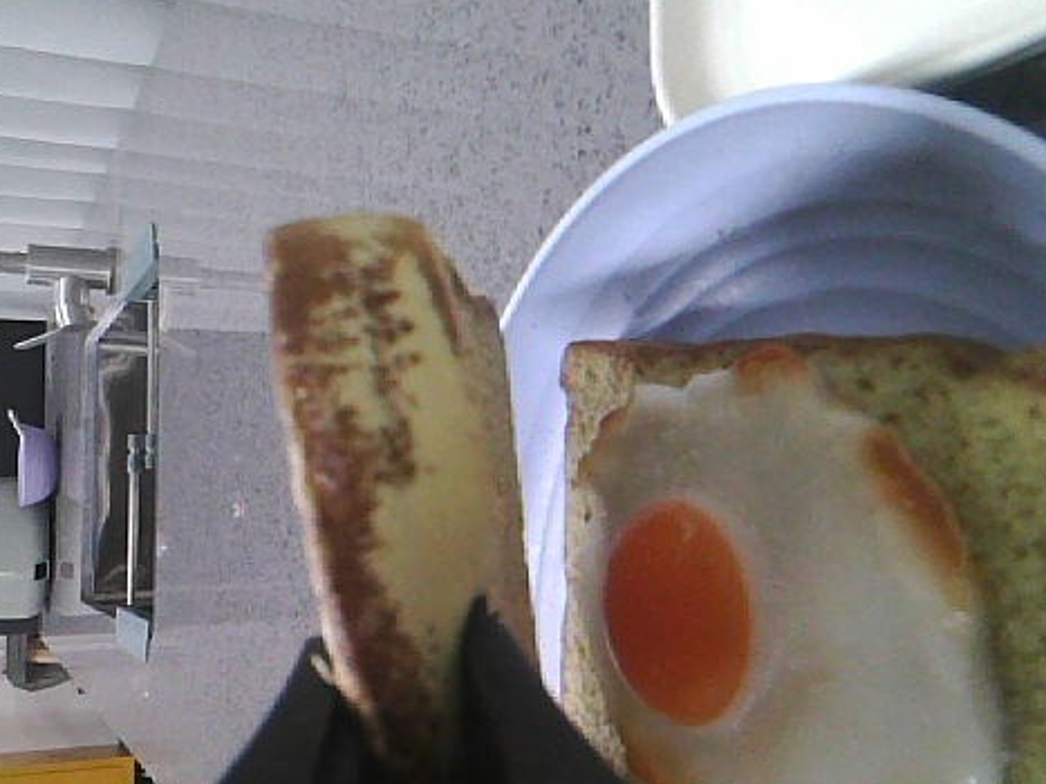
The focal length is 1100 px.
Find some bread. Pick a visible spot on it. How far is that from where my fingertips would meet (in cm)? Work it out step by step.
Where the fingertips would meet: at (417, 715), depth ≈ 11.7 cm
Bread: at (393, 399), depth ≈ 10.4 cm
Forward = object depth - fingertip depth = 10.4 - 11.7 = -1.3 cm
Right of the fingertips ≈ -0.3 cm
Down from the fingertips ≈ -3.3 cm
Straight-line distance = √(forward² + right² + down²) = √((-1.3)² + (-0.3)² + (-3.3)²) = 3.6 cm
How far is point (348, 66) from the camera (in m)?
0.477
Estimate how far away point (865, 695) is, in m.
0.154
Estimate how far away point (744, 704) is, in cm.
17.5
